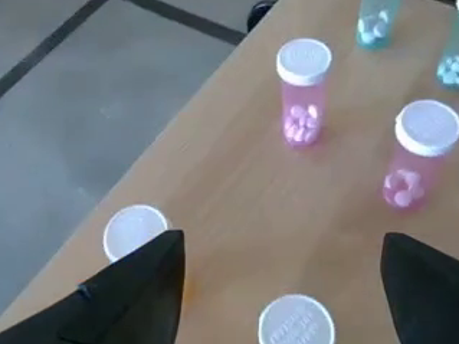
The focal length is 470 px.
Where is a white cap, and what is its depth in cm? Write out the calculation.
Pixel: (297, 323)
Opposite edges: (258, 336), (334, 336)
Apparent size = 334 − 258 = 76 px
Physical size ≈ 2.6 cm
Distance = focal length × physical size ÷ apparent size = 470 × 2.6 ÷ 76 = 16.1 cm
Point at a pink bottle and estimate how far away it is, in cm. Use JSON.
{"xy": [428, 124], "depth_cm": 20.0}
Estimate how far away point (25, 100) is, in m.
1.67
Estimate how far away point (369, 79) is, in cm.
29.3
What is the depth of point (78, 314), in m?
0.07
